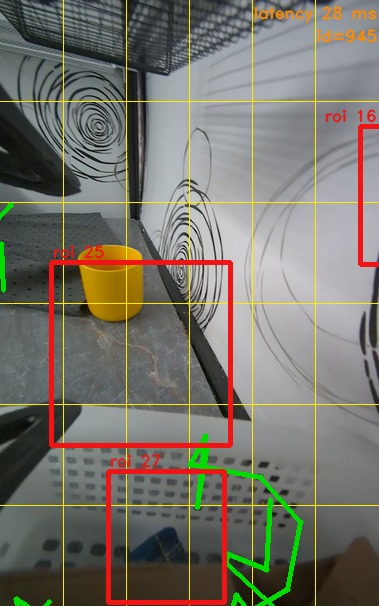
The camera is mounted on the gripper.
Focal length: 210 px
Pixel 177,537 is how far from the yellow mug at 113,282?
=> 25.8cm
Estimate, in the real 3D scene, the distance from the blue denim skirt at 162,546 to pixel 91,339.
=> 22.9cm
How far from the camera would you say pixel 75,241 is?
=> 55.2cm
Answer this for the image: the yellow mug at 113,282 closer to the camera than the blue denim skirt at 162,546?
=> no
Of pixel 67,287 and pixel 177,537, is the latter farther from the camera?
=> no
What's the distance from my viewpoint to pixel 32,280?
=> 37.1cm
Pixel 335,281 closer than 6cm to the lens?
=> no
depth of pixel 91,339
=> 31.2cm
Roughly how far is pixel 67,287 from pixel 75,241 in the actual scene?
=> 21.8cm
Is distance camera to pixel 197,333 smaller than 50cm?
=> yes
